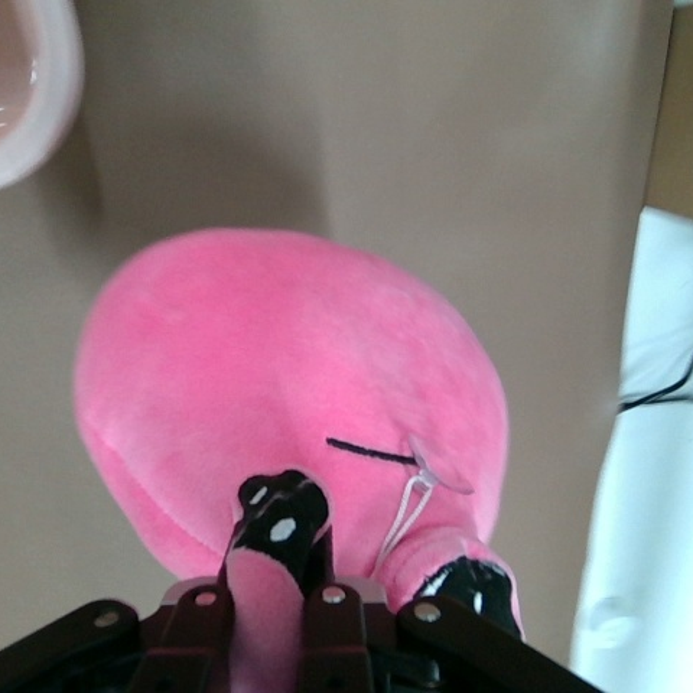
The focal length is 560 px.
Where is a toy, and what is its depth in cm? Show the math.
Pixel: (279, 389)
Edge pixels: (111, 492), (503, 398)
Size in the image = sqrt((503 - 111)^2 + (492 - 398)^2) = 403 px
Real size ≈ 15.4 cm
Distance = focal length * real size / size in the image = 560 * 15.4 / 403 = 21.4 cm
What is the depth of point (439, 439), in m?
0.19
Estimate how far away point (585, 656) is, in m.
0.74
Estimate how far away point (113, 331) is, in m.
0.22
